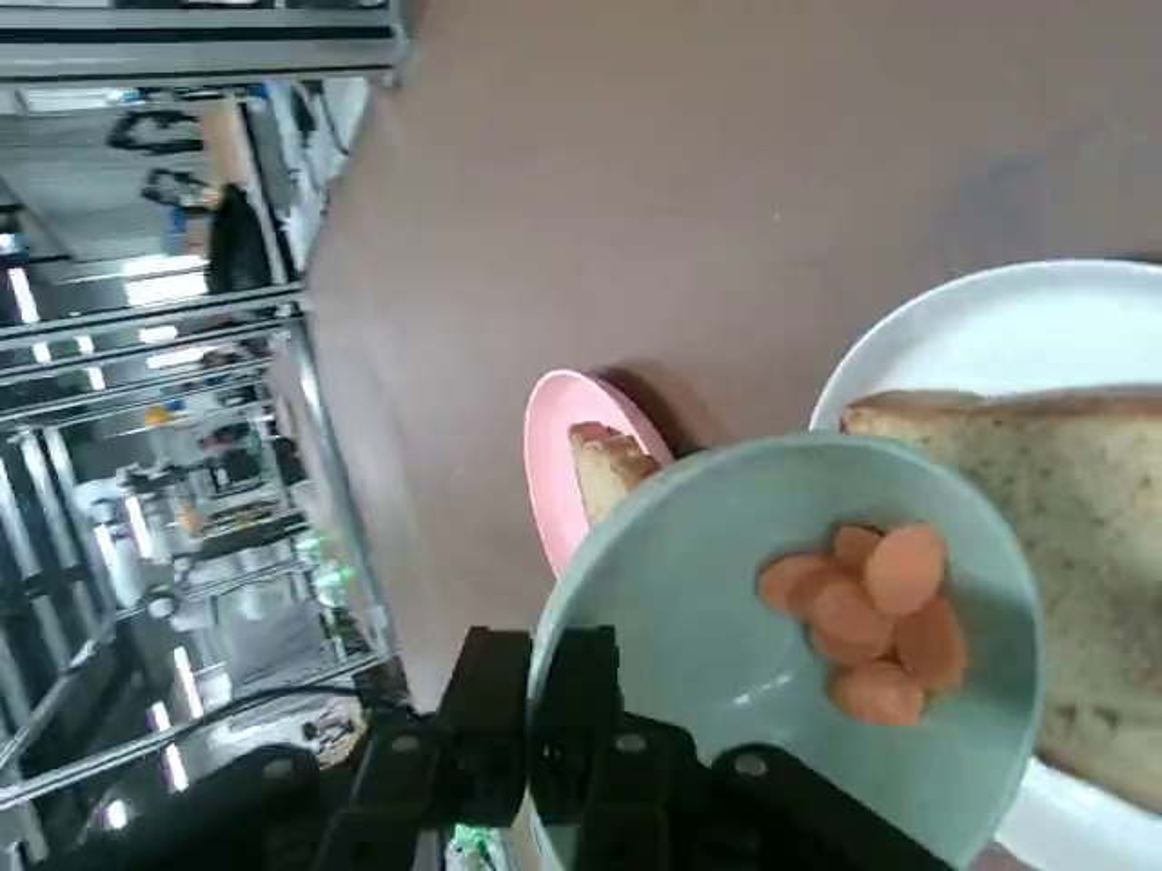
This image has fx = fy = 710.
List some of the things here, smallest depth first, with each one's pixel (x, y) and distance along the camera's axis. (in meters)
1. orange carrot slice: [905, 570], 0.163 m
2. orange carrot slice: [930, 643], 0.165 m
3. orange carrot slice: [883, 694], 0.169 m
4. orange carrot slice: [843, 610], 0.171 m
5. orange carrot slice: [852, 545], 0.172 m
6. bread slice: [1077, 476], 0.173 m
7. orange carrot slice: [803, 596], 0.175 m
8. orange carrot slice: [839, 652], 0.177 m
9. orange carrot slice: [776, 581], 0.179 m
10. white plate: [1046, 325], 0.185 m
11. bread slice: [609, 465], 0.356 m
12. pink bowl: [561, 400], 0.450 m

